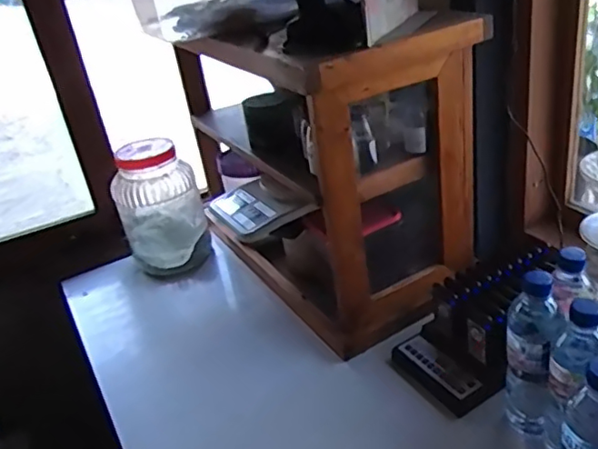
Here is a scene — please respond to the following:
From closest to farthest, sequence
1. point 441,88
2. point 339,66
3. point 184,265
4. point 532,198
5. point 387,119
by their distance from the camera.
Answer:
point 339,66 < point 441,88 < point 387,119 < point 532,198 < point 184,265

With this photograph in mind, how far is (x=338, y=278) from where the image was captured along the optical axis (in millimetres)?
867

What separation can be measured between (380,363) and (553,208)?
0.426m

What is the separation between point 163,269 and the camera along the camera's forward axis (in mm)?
1167

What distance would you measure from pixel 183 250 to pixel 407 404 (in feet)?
1.874

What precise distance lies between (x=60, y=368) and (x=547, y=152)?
101.5 cm

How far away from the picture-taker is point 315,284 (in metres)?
0.972

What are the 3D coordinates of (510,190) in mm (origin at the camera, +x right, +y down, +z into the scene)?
(377, -60, 999)

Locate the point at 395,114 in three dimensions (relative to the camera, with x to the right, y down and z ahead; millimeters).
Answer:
(153, -172, 900)

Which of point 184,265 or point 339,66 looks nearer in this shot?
point 339,66

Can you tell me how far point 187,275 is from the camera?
3.872ft

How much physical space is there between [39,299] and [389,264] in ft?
2.263

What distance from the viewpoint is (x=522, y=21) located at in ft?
2.753

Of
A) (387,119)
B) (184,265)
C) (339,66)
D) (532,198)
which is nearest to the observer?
(339,66)

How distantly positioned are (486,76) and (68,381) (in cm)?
100.2

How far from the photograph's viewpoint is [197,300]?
1129 millimetres

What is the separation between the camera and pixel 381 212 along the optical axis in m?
0.877

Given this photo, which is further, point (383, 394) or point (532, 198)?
point (532, 198)

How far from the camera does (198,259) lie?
1.195 m

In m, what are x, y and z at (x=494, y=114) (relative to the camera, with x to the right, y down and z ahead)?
(0.330, -0.184, 0.942)

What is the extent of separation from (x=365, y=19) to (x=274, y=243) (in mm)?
559

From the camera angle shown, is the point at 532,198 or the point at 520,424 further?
the point at 532,198

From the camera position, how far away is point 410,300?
0.920 meters
